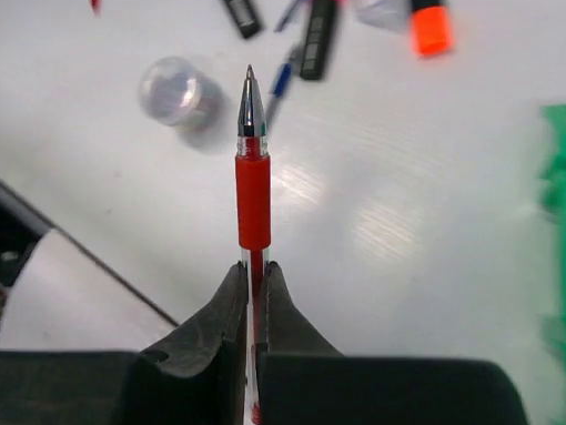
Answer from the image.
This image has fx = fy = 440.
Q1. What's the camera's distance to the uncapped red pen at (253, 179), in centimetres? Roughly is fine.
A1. 13 cm

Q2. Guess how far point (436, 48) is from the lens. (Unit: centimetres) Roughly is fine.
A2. 34 cm

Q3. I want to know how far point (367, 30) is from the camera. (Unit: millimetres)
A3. 379 mm

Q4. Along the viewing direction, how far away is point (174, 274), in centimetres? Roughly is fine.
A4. 40 cm

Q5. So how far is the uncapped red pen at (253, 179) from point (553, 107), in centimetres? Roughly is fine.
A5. 25 cm

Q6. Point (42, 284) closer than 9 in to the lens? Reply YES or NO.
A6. NO

